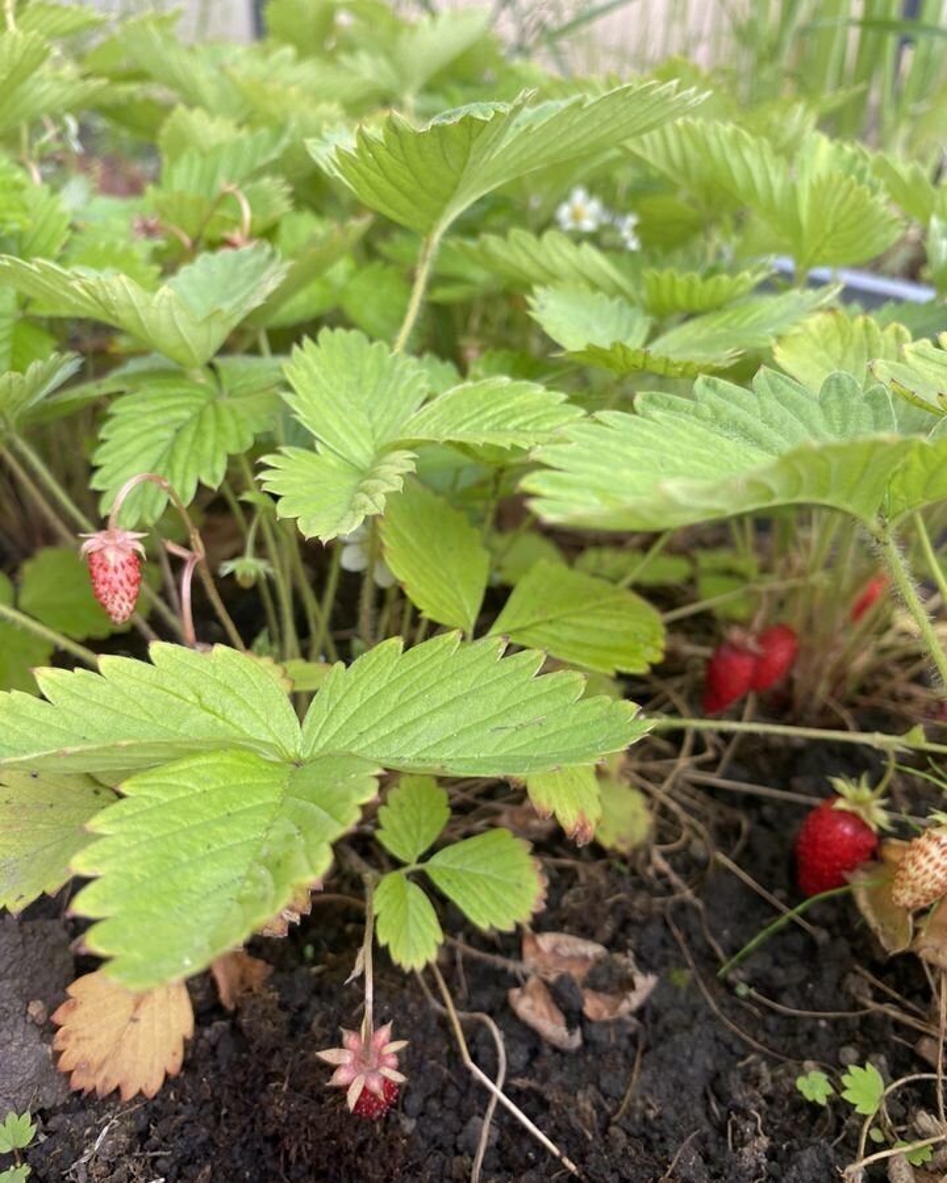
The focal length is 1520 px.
the red ripe strawberry at (838, 837) camera depth - 24.9cm.
the red ripe strawberry at (838, 837) maximum length - 2.1cm.
the pale pink unripe strawberry at (367, 1070) breadth - 1.2cm.
width of the red ripe strawberry at (838, 837) - 1.2cm.
the light green young leaf at (487, 149) longest dimension - 5.4cm.
the green strawberry leaf at (412, 816) range from camera - 23.9cm.
